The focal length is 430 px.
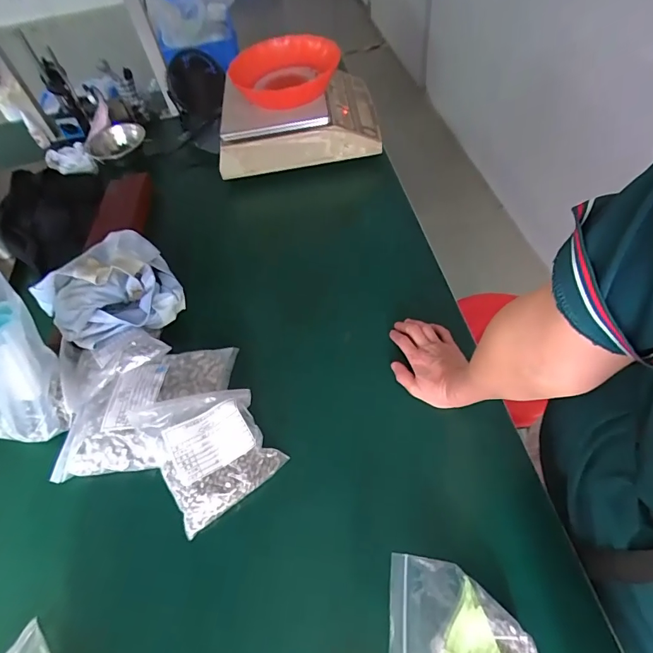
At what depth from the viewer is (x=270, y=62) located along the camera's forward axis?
814 mm

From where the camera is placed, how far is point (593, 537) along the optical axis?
408mm

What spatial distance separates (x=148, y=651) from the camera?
17.83 inches

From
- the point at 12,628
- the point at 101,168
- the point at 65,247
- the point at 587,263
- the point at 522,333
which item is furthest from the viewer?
the point at 101,168

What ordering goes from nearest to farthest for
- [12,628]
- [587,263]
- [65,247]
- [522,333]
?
[587,263]
[522,333]
[12,628]
[65,247]

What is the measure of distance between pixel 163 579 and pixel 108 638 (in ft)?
0.23

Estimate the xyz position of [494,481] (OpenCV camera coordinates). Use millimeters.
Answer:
(202, 187, 513)

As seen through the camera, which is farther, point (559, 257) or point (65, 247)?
point (65, 247)

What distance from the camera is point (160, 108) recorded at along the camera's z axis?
3.579ft

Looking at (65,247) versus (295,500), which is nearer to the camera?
(295,500)

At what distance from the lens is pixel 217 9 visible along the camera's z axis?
5.964ft

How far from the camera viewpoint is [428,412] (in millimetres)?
552

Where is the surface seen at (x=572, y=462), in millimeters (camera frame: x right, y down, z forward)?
(263, 146, 455)

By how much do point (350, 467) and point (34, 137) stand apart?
109.8 cm

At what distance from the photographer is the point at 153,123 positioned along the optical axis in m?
1.06

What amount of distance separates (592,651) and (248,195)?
33.53 inches

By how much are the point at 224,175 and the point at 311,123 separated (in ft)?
0.69

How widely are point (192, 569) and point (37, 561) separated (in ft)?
0.58

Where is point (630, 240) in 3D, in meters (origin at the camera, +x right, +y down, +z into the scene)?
(0.152, -0.043, 0.212)

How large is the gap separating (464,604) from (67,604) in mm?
420

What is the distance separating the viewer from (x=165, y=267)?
2.149 ft

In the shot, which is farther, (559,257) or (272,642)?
(272,642)

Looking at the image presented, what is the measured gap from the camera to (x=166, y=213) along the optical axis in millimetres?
885
